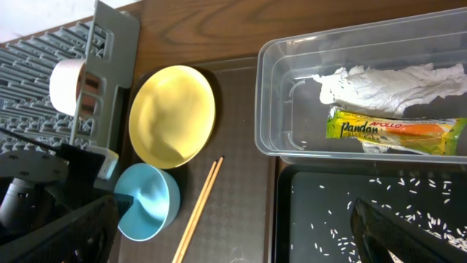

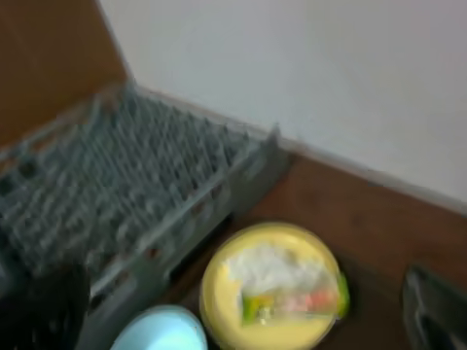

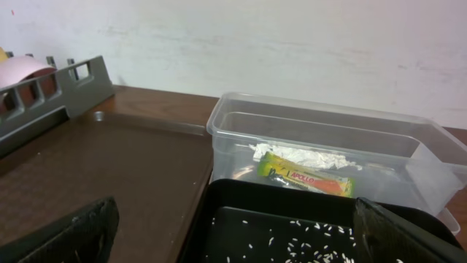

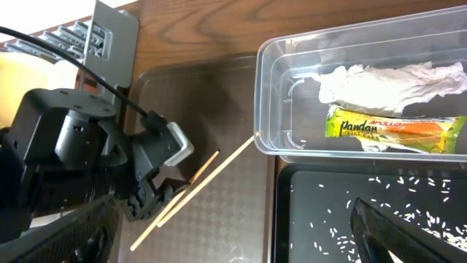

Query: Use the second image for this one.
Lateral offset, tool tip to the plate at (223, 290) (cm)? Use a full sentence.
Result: For the fingers to line up with the plate at (223, 290), the hand should shift 2.7 cm to the left.
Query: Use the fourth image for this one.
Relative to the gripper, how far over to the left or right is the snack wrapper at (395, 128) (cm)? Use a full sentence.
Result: The left/right gap between the gripper fingers and the snack wrapper at (395, 128) measures 18.9 cm to the right.
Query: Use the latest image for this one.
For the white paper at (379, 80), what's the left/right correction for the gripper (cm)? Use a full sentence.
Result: The left/right displacement of the white paper at (379, 80) relative to the tool tip is 17.5 cm to the right.
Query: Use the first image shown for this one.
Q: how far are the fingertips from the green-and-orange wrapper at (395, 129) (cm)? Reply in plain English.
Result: Distance from the fingertips to the green-and-orange wrapper at (395, 129): 26.4 cm.
